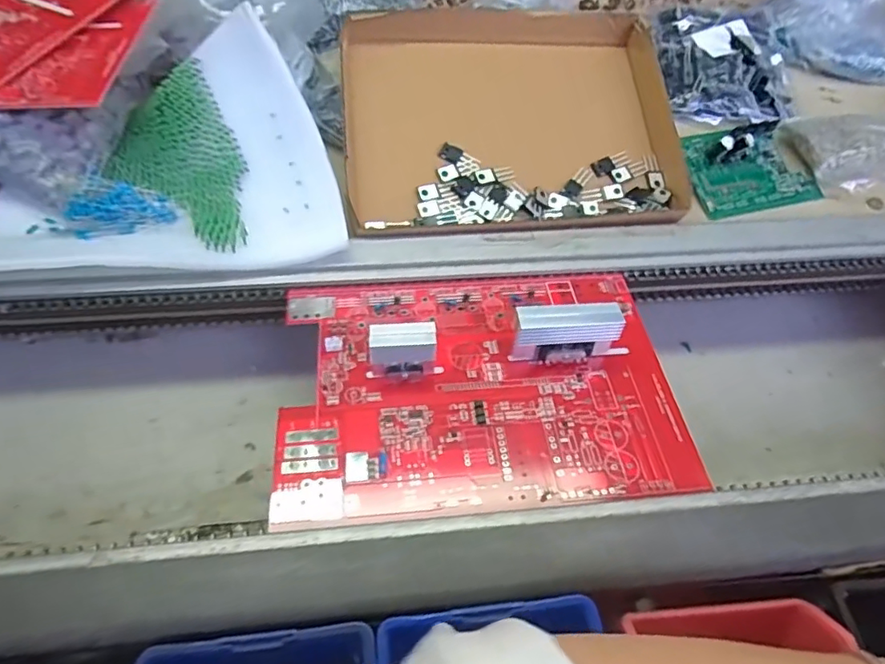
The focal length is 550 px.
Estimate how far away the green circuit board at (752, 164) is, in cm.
55.6
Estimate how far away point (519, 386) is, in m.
0.371
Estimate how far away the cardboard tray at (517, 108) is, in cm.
54.4
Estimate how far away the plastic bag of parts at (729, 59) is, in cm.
64.7
